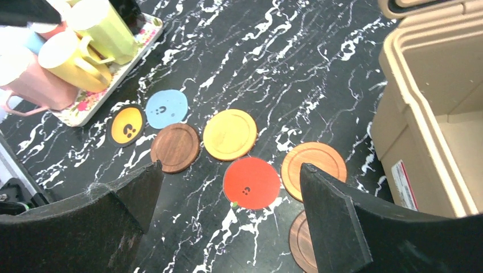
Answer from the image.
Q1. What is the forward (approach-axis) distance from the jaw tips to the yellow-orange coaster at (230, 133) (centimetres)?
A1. Around 18.3 centimetres.

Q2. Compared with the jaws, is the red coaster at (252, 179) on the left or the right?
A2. Right.

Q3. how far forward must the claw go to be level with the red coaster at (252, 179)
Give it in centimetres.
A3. Around 10.8 centimetres.

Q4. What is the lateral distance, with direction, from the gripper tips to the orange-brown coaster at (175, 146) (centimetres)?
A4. Left by 10.3 centimetres.

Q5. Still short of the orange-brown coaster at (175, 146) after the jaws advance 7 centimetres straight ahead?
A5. Yep.

